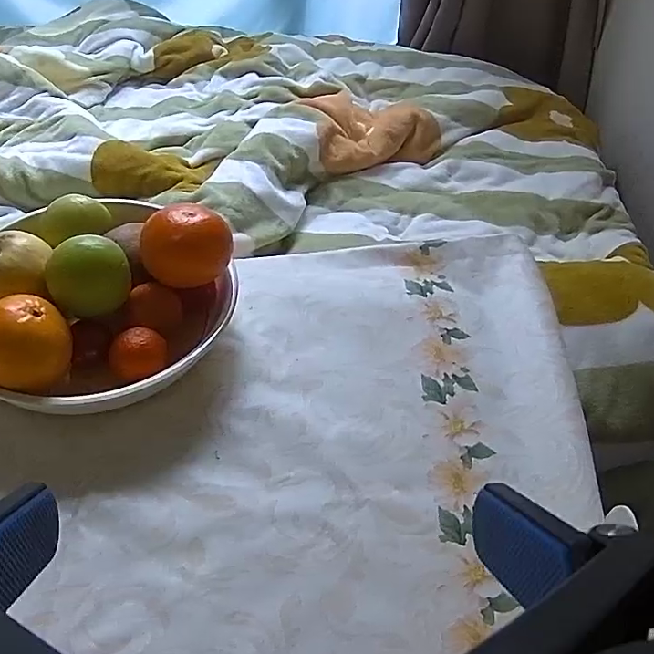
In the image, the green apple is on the left.
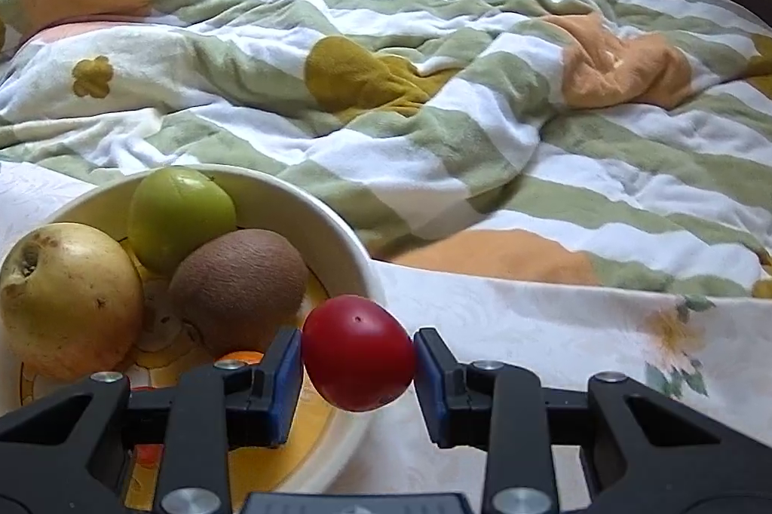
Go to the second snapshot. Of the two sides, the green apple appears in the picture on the left.
